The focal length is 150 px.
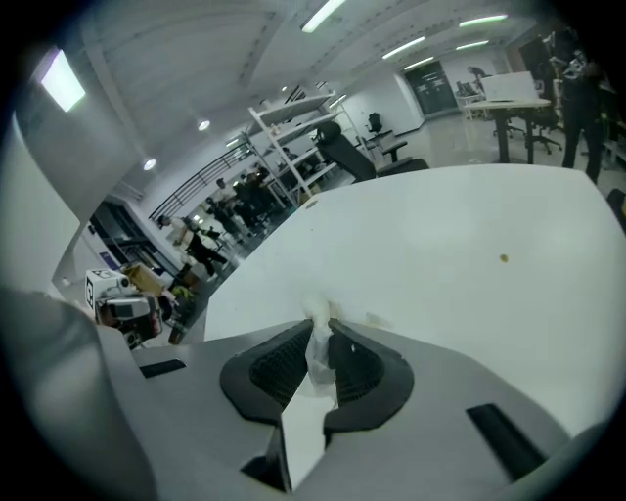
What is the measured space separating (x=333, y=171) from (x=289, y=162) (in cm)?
222.8

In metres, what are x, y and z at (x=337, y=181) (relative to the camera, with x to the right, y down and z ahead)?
(0.389, -1.452, 3.005)

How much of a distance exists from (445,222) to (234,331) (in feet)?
1.27

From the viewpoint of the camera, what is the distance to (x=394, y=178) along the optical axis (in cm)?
32.0

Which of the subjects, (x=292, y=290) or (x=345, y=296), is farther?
(x=292, y=290)

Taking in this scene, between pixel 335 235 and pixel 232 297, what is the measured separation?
32.0 cm

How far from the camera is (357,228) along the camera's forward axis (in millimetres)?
258

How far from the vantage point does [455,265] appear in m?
0.11

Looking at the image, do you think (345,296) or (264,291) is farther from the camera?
(264,291)

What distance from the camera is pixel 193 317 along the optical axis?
2030 mm

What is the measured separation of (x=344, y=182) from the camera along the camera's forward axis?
9.088 ft

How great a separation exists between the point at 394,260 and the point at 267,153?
8.755 ft

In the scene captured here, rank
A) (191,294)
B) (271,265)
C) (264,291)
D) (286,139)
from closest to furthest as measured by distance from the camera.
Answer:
(264,291)
(271,265)
(286,139)
(191,294)

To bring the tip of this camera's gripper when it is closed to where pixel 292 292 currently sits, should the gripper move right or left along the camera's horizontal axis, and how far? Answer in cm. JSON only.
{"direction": "left", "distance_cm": 3.6}

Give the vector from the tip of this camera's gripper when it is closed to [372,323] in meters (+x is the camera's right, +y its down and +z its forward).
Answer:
(0.057, 0.018, 0.022)

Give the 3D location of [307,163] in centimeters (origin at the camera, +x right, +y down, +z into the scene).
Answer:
(-26.7, -186.4, 297.2)

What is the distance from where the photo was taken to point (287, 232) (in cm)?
47.3

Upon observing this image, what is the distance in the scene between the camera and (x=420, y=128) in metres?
3.94

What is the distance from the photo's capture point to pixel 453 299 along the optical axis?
0.318 feet

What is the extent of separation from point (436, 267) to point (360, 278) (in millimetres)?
87

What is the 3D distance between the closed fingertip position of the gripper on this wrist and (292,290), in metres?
0.14

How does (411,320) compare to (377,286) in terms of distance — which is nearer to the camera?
(411,320)

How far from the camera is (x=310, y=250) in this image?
29.9 centimetres

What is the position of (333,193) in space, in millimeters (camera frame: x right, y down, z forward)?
(47, -197, 501)

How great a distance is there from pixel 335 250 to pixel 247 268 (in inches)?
12.89

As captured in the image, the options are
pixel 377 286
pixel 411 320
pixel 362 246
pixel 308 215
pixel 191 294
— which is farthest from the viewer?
pixel 191 294

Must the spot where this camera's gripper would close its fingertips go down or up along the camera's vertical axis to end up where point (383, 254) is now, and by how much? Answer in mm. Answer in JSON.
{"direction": "up", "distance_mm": 46}
